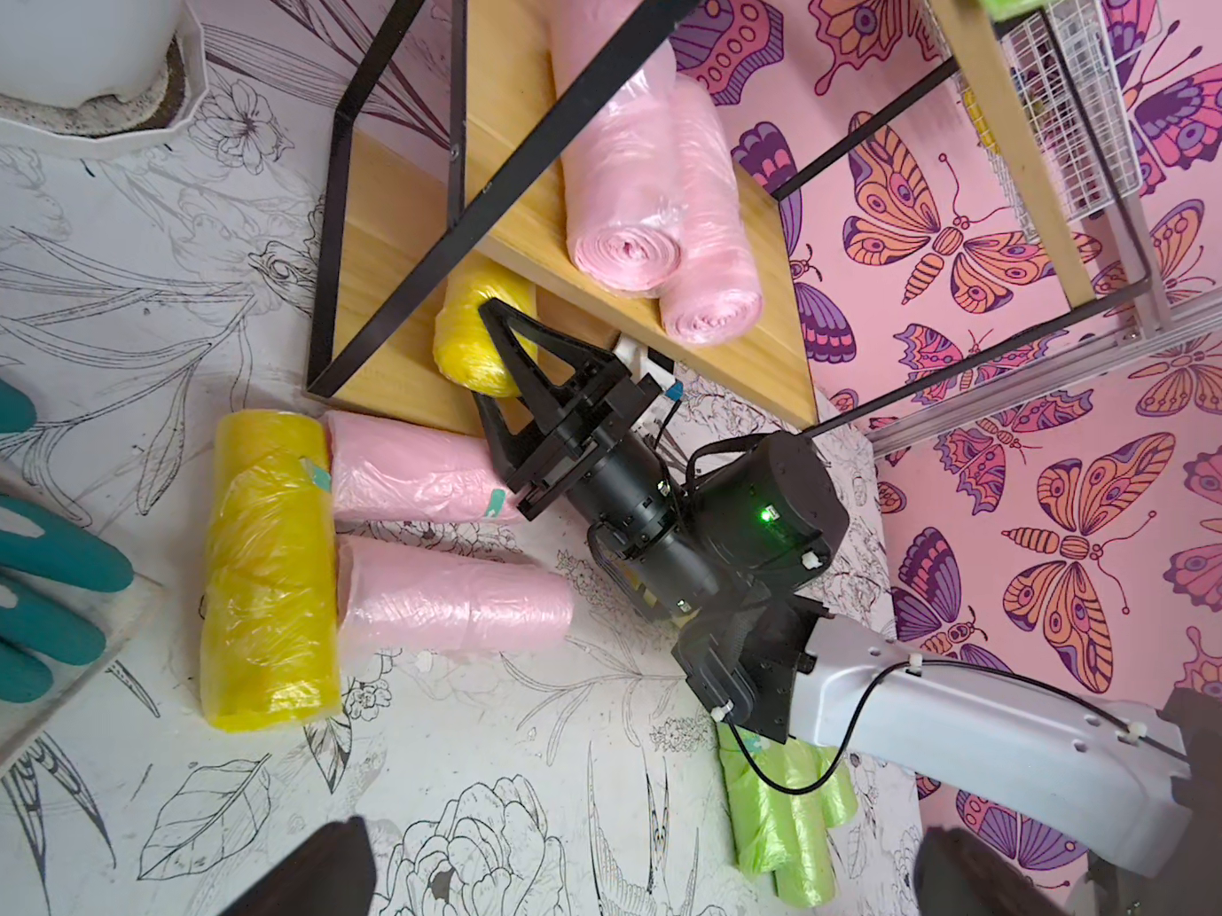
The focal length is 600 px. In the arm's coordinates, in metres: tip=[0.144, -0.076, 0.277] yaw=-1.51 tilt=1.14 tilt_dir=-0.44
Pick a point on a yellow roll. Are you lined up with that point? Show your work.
Yellow roll: pixel (266, 652)
Going straight down, the gripper lands at: (205, 840)
Error right in the picture ≈ -0.007 m, ignoring height (the point only appears right of the landing spot because of the viewpoint)
Error up in the picture ≈ 0.069 m
Picture right, in the arm's axes = (cos(yaw), sin(yaw)) = (cos(-1.51), sin(-1.51)) = (0.061, -0.998)
Picture up, in the arm's axes = (-sin(yaw), cos(yaw)) = (0.998, 0.061)
Move = error right * picture right + error up * picture up = -0.007 * (0.061, -0.998) + 0.069 * (0.998, 0.061) = (0.068, 0.011) m
New position = tip + move = (0.144, -0.076) + (0.068, 0.011) = (0.212, -0.065) m
Distance to move = sqrt(0.068^2 + 0.011^2) = 0.069 m
Lined up (within 0.02 m)? 0.069 >= 0.02, so no
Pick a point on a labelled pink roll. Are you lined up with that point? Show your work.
Labelled pink roll: pixel (408, 471)
Going straight down, the gripper lands at: (205, 840)
Error right in the picture ≈ 0.040 m
Error up in the picture ≈ 0.174 m
Picture right, in the arm's axes = (cos(yaw), sin(yaw)) = (cos(-1.51), sin(-1.51)) = (0.061, -0.998)
Picture up, in the arm's axes = (-sin(yaw), cos(yaw)) = (0.998, 0.061)
Move = error right * picture right + error up * picture up = 0.040 * (0.061, -0.998) + 0.174 * (0.998, 0.061) = (0.176, -0.029) m
New position = tip + move = (0.144, -0.076) + (0.176, -0.029) = (0.320, -0.105) m
Distance to move = sqrt(0.176^2 + (-0.029)^2) = 0.178 m
Lined up (within 0.02 m)? 0.178 >= 0.02, so no
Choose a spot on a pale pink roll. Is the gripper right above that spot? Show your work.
Pale pink roll: pixel (709, 301)
Going straight down, the gripper lands at: (205, 840)
Error right in the picture ≈ 0.106 m
Error up in the picture ≈ 0.228 m
Picture right, in the arm's axes = (cos(yaw), sin(yaw)) = (cos(-1.51), sin(-1.51)) = (0.061, -0.998)
Picture up, in the arm's axes = (-sin(yaw), cos(yaw)) = (0.998, 0.061)
Move = error right * picture right + error up * picture up = 0.106 * (0.061, -0.998) + 0.228 * (0.998, 0.061) = (0.234, -0.092) m
New position = tip + move = (0.144, -0.076) + (0.234, -0.092) = (0.378, -0.168) m
Distance to move = sqrt(0.234^2 + (-0.092)^2) = 0.251 m
Lined up (within 0.02 m)? 0.251 >= 0.02, so no
